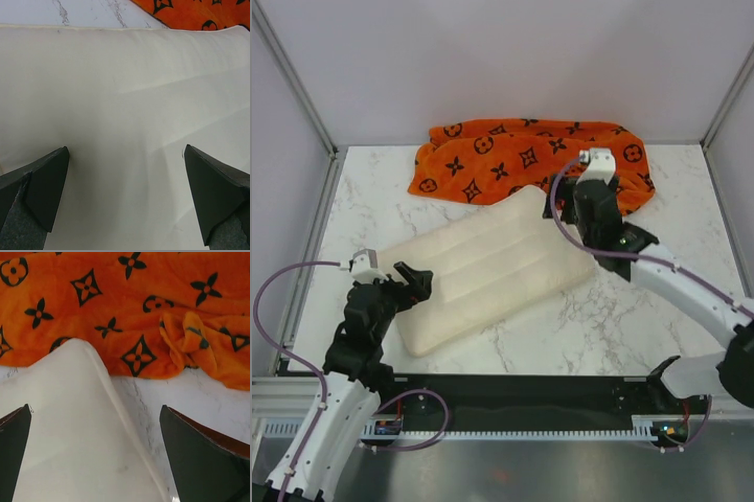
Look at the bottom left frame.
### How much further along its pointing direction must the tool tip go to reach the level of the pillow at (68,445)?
roughly 4.4cm

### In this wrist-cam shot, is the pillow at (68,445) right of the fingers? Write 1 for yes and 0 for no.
0

